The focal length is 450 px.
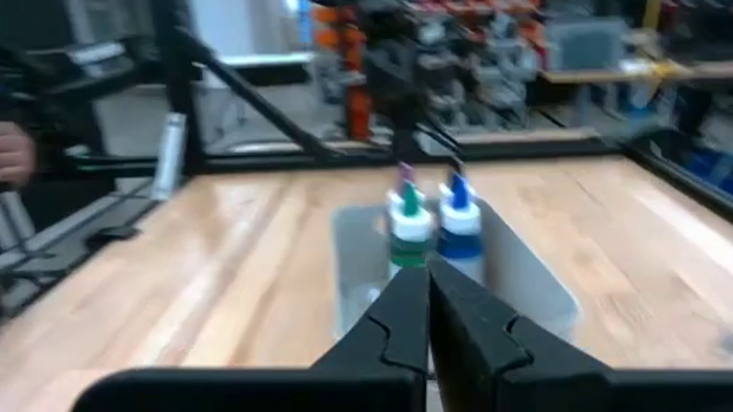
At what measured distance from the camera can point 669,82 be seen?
214.9 centimetres

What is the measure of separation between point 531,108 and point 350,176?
1.833 metres

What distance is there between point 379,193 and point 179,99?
362 millimetres

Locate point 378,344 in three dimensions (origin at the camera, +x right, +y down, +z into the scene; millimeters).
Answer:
(2, 20, 65)

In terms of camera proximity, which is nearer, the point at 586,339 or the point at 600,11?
the point at 586,339

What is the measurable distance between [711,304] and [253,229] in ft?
1.565

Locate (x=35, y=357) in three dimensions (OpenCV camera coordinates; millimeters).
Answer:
(-266, 122, 369)

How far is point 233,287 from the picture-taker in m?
0.445

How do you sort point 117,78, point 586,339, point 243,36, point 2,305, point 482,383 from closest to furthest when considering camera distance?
point 482,383
point 586,339
point 2,305
point 117,78
point 243,36

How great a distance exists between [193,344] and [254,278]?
0.101 m

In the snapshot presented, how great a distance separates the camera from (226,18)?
14.801 ft

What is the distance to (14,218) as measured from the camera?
2.359 meters

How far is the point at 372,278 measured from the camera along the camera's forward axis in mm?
425

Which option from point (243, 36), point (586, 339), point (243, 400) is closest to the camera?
point (243, 400)

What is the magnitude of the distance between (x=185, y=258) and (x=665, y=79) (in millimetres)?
2377

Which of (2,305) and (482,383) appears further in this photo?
(2,305)

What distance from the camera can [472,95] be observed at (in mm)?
2215

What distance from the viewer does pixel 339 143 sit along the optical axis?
2.735ft

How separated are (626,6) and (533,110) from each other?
6.322 ft

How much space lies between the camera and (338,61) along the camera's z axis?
8.475ft

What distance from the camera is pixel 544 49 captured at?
2.150m

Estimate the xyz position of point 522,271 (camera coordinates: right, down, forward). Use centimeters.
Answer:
(11.1, 4.6, 31.5)

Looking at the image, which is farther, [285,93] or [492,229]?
[285,93]
